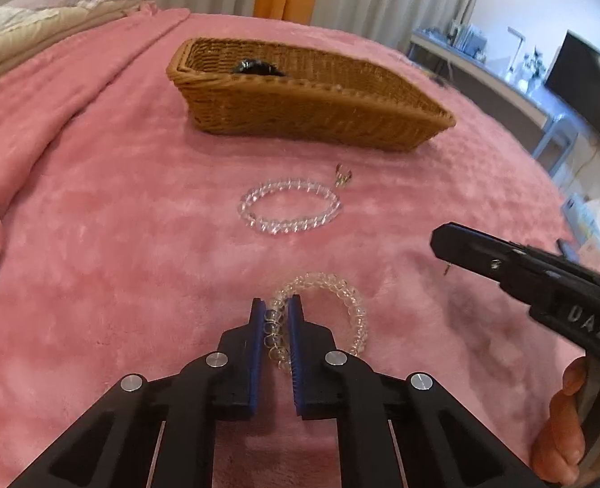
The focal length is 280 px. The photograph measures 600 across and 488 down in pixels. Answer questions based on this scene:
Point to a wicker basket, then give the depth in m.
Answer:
(310, 116), 0.213 m

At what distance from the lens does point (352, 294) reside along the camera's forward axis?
144 millimetres

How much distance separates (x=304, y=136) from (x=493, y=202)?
24.0 cm

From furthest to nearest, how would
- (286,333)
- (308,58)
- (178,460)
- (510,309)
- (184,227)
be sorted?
(308,58) > (510,309) > (184,227) > (286,333) > (178,460)

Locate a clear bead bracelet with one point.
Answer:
(292,206)

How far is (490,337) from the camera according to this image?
0.147 m

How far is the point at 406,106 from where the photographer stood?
8.50 inches

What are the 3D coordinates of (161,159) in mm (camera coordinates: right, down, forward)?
(-102, -63, 180)

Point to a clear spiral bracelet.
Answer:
(341,292)

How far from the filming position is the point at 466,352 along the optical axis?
13.7 centimetres

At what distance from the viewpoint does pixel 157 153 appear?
183 mm

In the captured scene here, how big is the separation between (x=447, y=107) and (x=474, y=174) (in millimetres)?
357

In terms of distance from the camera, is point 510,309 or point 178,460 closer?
point 178,460

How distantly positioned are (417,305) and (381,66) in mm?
351

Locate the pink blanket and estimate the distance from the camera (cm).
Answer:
(99, 233), 12.7 cm

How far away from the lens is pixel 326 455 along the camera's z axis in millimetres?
89

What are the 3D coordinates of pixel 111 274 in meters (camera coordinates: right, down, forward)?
(-0.094, 0.016, 0.115)

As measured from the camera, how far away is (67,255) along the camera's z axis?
4.39 inches

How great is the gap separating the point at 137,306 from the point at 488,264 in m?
0.167

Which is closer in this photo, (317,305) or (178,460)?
(178,460)

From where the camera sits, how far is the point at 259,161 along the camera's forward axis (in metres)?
0.203
